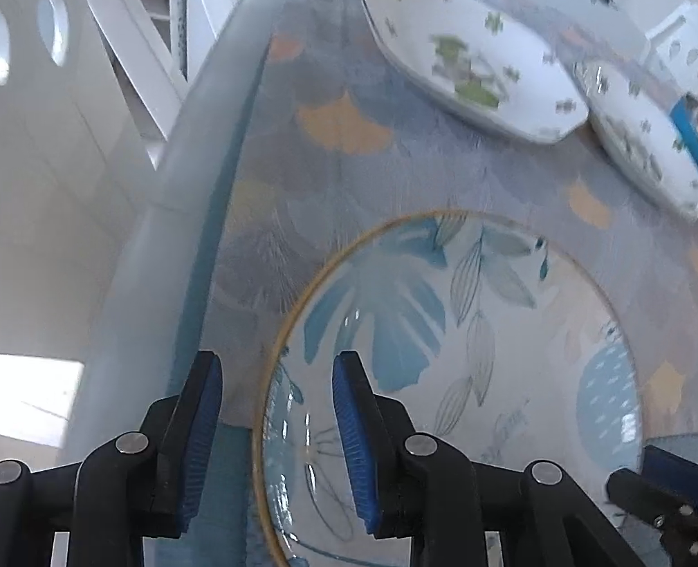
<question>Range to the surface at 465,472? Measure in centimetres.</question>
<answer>7.4 centimetres</answer>
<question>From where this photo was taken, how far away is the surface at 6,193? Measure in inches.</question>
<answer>7.0 inches</answer>
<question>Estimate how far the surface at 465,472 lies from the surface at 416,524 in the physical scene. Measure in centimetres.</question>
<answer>1.3 centimetres</answer>
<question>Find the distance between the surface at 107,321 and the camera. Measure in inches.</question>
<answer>6.5 inches</answer>
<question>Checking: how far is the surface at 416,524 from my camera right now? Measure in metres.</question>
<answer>0.068 metres</answer>
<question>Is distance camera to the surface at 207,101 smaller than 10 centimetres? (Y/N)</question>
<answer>N</answer>
